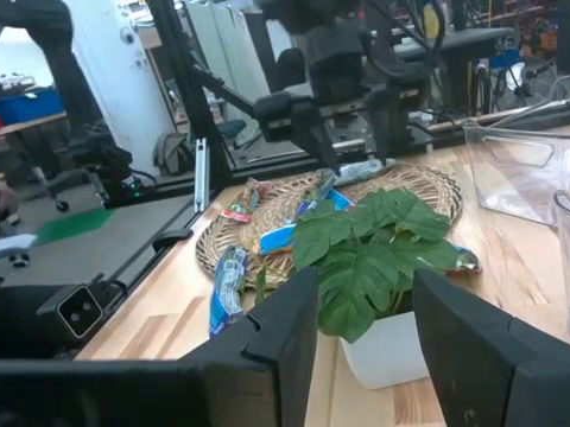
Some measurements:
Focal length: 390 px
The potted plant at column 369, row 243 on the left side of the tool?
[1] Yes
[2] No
[2] No
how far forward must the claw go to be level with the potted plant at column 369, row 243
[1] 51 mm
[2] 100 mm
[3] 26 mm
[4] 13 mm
[2] 100 mm
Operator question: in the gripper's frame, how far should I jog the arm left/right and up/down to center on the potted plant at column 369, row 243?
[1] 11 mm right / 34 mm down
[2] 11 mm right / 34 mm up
[1] 11 mm right / 34 mm down
